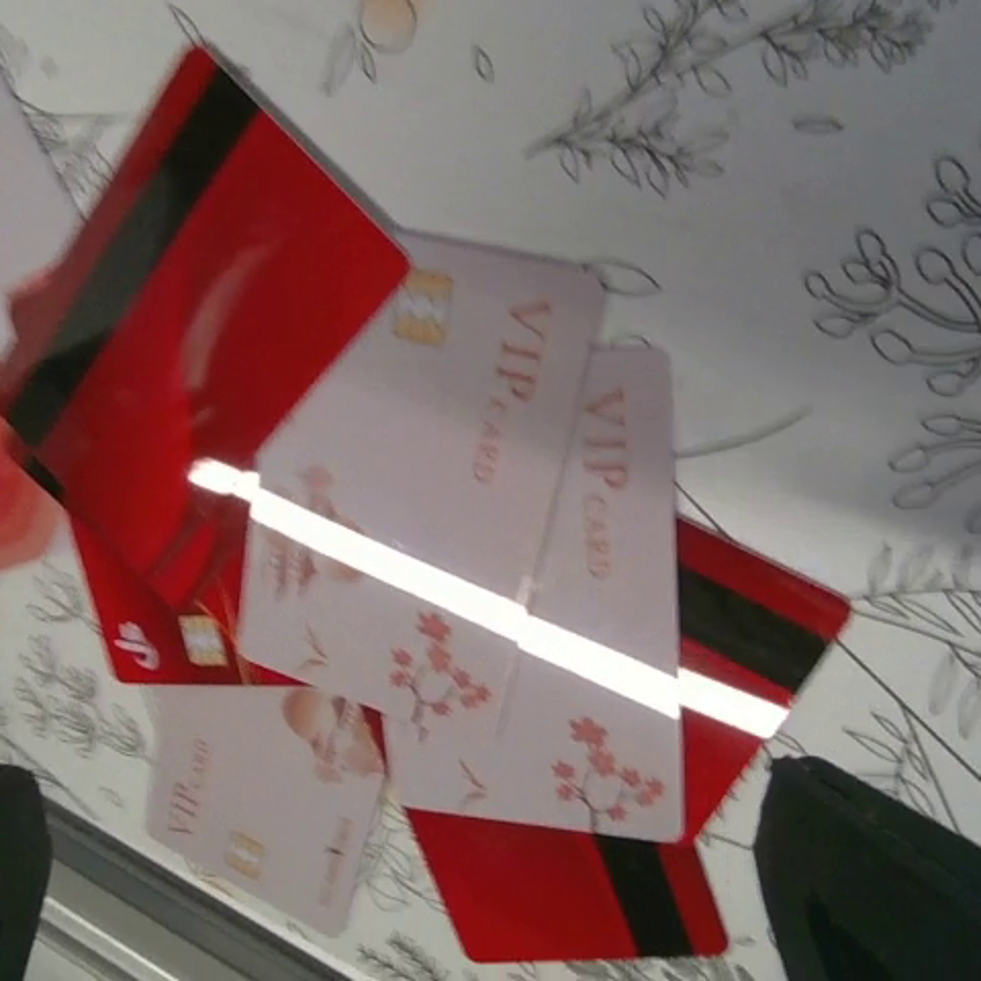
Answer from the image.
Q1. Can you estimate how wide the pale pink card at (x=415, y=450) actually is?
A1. 52 millimetres

